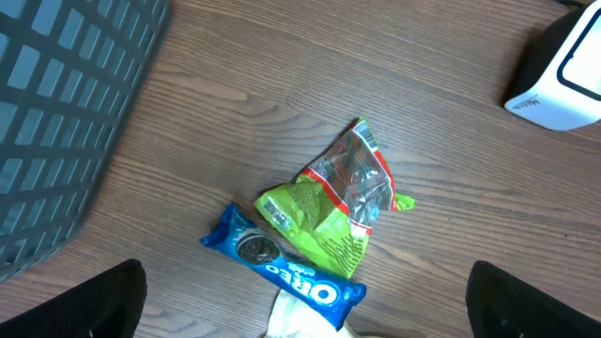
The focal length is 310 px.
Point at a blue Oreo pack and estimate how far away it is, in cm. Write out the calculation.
Position in the image: (331, 294)
Edges: (219, 224), (350, 307)
Size in the image = sqrt((350 - 219)**2 + (307 - 224)**2) = 155 px
Actual size ~ 17.9 cm
Depth = focal length * actual size / size in the image = 310 * 17.9 / 155 = 35.8 cm
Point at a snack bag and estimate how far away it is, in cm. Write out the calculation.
Position in the image: (322, 209)
Edges: (294, 245), (389, 171)
Size in the image = sqrt((389 - 294)**2 + (245 - 171)**2) = 120 px
Actual size ~ 13.8 cm
Depth = focal length * actual size / size in the image = 310 * 13.8 / 120 = 35.6 cm
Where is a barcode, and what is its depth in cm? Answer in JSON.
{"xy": [362, 130], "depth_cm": 35.2}
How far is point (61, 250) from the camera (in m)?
0.363
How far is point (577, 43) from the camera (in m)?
0.320
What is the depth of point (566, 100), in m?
0.337
